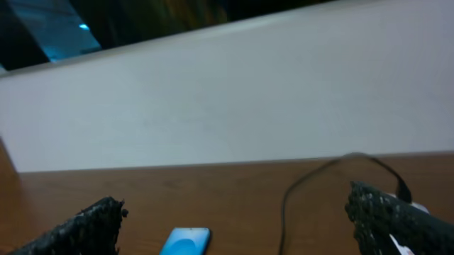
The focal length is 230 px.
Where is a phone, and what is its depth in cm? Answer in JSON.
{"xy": [188, 240], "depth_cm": 38.7}
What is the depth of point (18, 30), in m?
0.737
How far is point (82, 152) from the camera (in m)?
0.784
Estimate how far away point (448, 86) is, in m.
0.494
